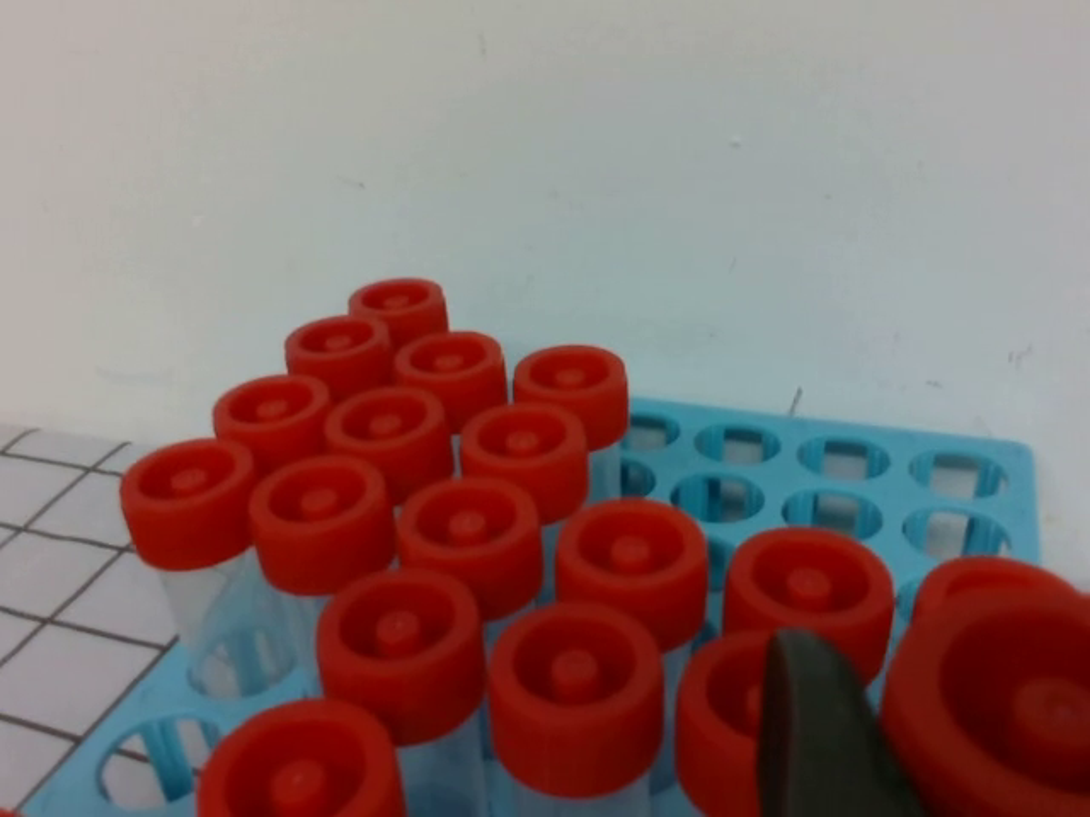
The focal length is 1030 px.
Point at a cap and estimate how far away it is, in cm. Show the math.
Location: (576, 693)
Edge pixels: (489, 700), (663, 700)
Span in the image = 663 - 489 = 174 px
True span ~ 2.7 cm
Depth = focal length * true span / span in the image = 1030 * 2.7 / 174 = 16.0 cm
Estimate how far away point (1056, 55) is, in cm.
26.0
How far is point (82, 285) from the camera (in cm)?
40.2
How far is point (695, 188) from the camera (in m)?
0.30
